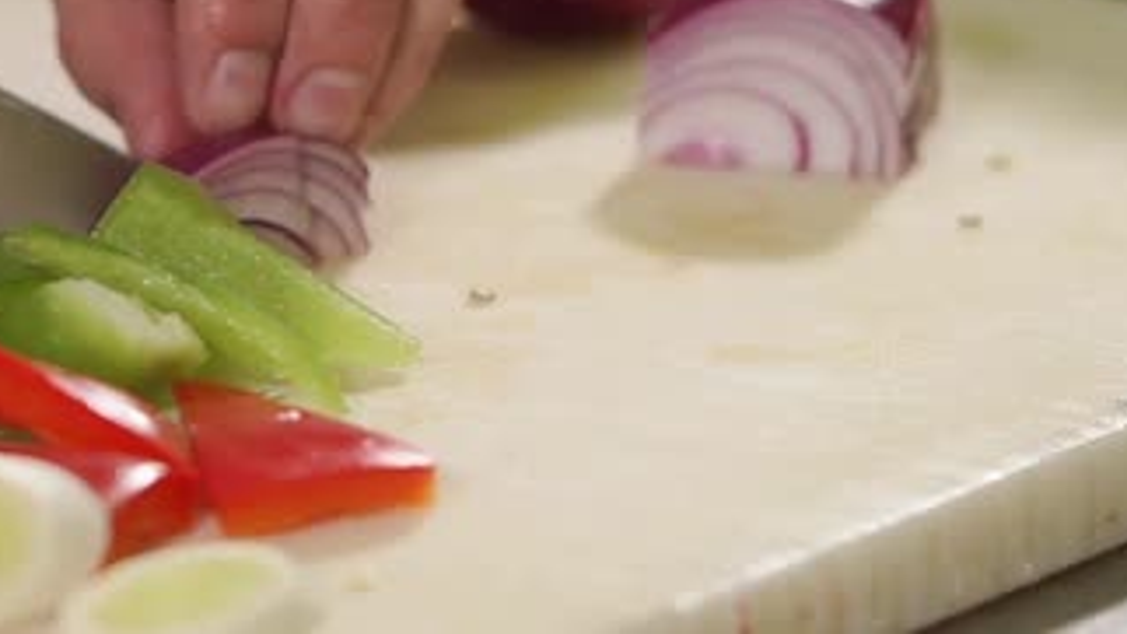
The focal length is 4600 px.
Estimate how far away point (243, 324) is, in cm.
66.9
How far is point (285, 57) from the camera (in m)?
0.731
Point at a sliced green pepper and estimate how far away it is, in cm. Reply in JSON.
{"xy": [201, 309], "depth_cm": 67.0}
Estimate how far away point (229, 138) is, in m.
0.732
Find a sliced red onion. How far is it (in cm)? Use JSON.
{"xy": [796, 64], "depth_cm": 75.9}
